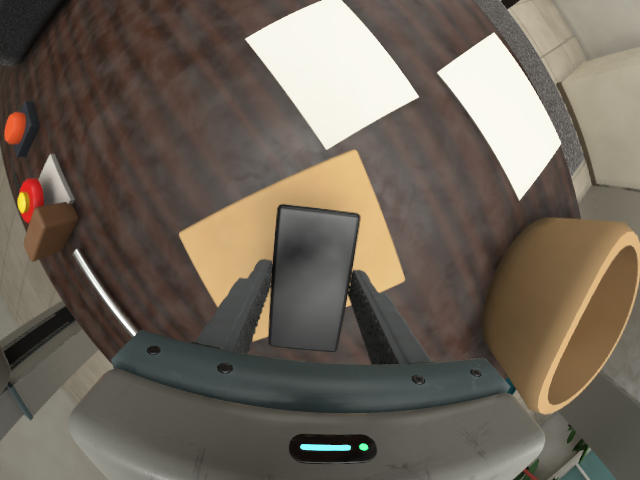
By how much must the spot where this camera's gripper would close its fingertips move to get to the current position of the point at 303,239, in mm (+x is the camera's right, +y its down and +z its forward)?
(-5, -32, -12)

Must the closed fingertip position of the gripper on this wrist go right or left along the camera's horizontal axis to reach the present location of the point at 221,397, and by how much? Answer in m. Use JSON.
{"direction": "left", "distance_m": 0.018}

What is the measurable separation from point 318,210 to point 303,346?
0.401 ft

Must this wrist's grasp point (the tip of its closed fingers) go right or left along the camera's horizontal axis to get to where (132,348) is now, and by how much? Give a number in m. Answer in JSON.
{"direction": "left", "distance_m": 0.051}

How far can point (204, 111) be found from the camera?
282 millimetres

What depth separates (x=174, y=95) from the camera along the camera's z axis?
0.27m

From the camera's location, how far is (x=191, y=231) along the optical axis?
305 mm

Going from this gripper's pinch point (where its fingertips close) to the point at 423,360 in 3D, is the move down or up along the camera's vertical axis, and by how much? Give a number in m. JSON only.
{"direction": "down", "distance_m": 0.019}

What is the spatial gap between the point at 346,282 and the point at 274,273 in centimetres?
5.8

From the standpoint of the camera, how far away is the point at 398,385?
6.4 centimetres

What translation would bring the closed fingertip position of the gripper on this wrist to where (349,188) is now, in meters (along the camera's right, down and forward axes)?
(0.043, -0.094, 0.096)

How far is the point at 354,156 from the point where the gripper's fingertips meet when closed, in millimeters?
166

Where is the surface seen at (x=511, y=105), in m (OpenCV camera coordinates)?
(0.309, -0.217, 0.286)

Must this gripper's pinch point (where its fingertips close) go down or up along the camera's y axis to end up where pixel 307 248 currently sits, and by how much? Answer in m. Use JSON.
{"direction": "up", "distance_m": 0.025}

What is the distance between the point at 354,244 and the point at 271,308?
8.8cm

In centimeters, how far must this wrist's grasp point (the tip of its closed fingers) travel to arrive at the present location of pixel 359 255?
13.0

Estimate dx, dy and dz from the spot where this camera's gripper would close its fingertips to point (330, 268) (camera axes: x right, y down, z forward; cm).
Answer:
(1.6, -0.9, -0.6)

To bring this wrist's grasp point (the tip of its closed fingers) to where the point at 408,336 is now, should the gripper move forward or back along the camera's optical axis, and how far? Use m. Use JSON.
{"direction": "back", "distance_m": 0.094}

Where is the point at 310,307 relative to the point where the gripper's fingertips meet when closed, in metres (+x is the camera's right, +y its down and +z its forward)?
(-0.001, 0.025, 0.001)

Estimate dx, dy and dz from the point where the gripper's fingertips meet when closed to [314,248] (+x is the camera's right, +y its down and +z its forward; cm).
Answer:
(0.3, -2.5, -1.0)
